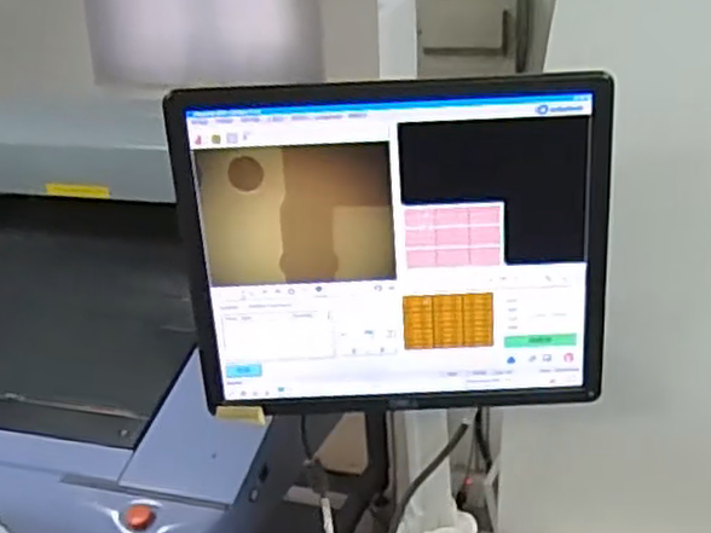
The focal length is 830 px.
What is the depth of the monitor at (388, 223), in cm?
74.1
